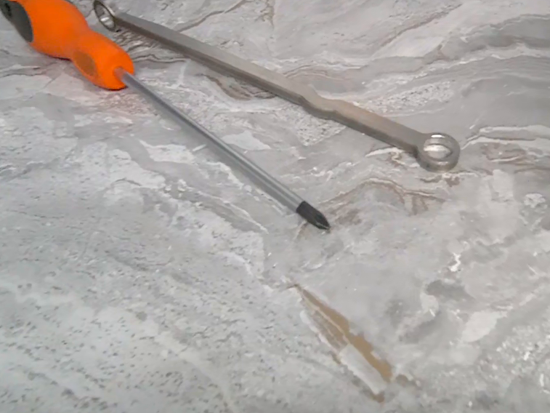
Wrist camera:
Question: Which is farther out, the surface at (151, 177) or the surface at (75, 42)?
Answer: The surface at (75, 42) sits farther back.

Question: How do the surface at (78, 124) and the surface at (450, 235) compare, which is closer to the camera?
Answer: The nearer one is the surface at (450, 235).

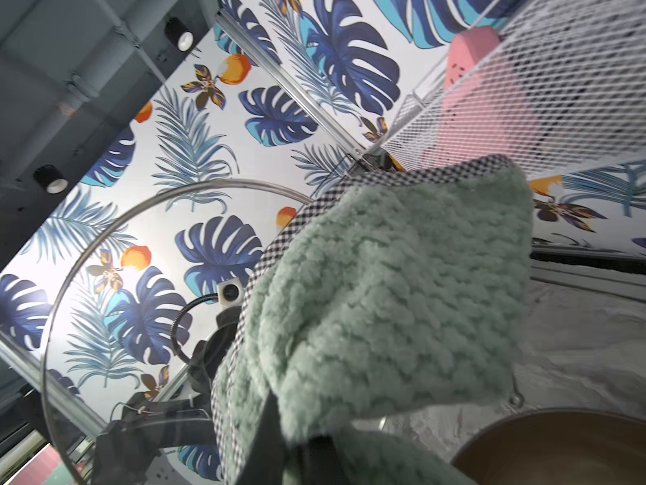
Question: Which is farther out, the surface at (360, 77) or the surface at (295, 366)?
Answer: The surface at (360, 77) sits farther back.

